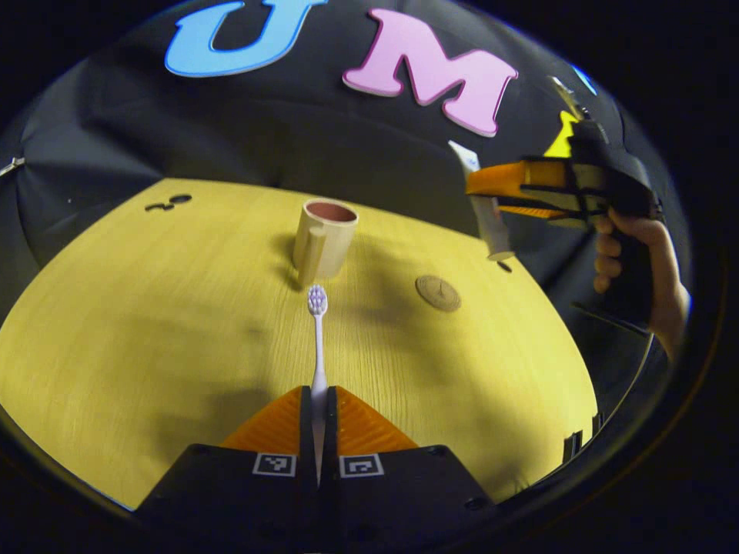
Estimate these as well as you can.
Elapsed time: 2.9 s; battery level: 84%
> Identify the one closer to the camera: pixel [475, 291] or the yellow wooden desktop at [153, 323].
yellow wooden desktop at [153, 323]
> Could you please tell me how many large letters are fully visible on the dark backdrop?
There are two large letters fully visible on the dark backdrop.
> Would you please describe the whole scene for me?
A gripper with orange fingers holds a white toothbrush over a yellow wooden table, where a beige mug and a round brown disc sit. On the right, a person's hand holds another gripper with orange fingers that is grasping a white tube-like object. Behind the table is a dark backdrop with colourful letters on it.
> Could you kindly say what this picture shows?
The picture shows two grippers with orange fingers, one holding a toothbrush and the other a white tube-like object, over a yellow table with a mug on it.
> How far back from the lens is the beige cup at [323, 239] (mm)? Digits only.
272
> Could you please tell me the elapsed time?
2.9 s
